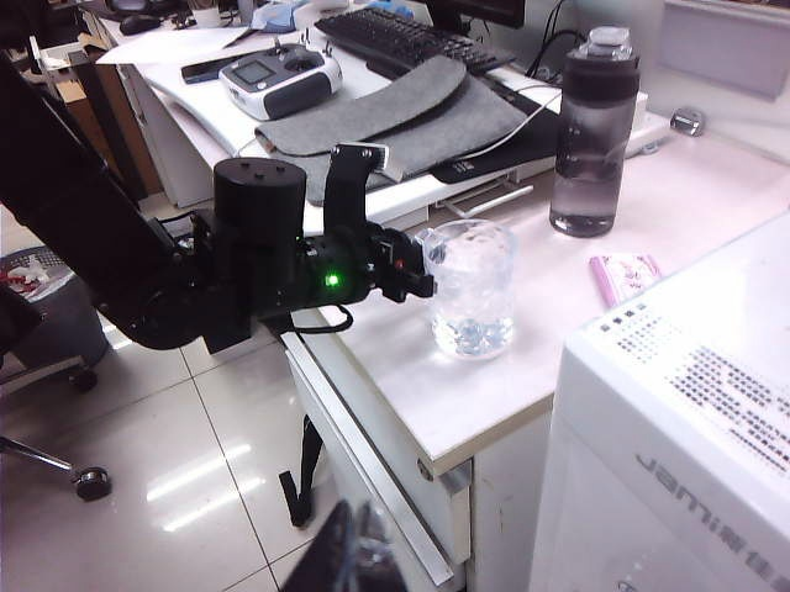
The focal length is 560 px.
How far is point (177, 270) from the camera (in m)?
0.36
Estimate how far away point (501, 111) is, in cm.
67.5
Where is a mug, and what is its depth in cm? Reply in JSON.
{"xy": [473, 290], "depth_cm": 44.2}
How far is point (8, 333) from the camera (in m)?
1.13
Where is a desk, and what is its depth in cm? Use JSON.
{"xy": [519, 359], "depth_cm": 48.4}
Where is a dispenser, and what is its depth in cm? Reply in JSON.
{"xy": [672, 456], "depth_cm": 18.5}
